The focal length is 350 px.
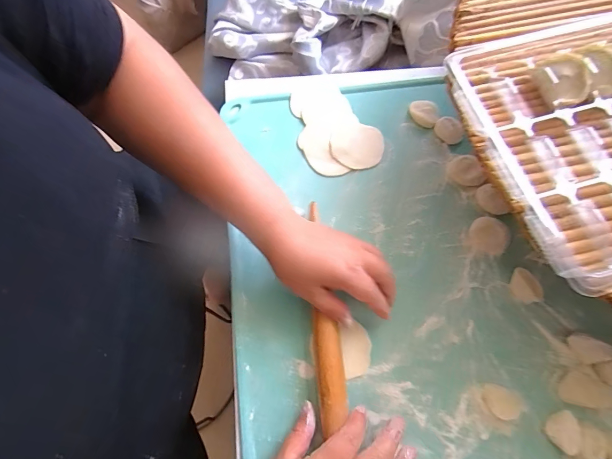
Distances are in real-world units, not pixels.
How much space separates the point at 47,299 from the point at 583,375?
1.448 ft

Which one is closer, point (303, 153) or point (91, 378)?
point (91, 378)

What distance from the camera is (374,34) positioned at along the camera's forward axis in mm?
566

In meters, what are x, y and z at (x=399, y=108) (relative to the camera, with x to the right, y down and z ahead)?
(0.120, -0.158, 0.454)

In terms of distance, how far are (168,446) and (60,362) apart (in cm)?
17.7

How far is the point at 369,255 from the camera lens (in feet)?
1.073

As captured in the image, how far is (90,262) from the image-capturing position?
190 mm

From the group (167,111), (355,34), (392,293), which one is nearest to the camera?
(167,111)

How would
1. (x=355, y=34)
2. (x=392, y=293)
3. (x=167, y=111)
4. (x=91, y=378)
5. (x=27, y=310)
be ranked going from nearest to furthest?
(x=27, y=310), (x=91, y=378), (x=167, y=111), (x=392, y=293), (x=355, y=34)

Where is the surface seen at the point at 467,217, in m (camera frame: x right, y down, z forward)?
(0.181, -0.014, 0.404)

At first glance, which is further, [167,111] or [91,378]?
[167,111]

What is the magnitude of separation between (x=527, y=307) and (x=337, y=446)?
0.787 ft

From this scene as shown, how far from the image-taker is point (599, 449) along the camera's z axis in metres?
0.315

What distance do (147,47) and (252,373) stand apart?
0.306m

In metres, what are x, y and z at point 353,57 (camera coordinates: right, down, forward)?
(0.077, -0.287, 0.579)

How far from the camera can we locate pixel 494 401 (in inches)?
13.17

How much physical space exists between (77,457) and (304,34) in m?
0.599

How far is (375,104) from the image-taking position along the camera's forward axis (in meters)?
0.457

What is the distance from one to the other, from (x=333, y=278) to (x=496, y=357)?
0.190 meters

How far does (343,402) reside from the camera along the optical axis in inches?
12.07

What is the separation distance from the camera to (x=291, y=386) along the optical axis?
0.336 m

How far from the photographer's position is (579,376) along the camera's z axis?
34.5 centimetres

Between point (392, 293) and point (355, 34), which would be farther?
point (355, 34)
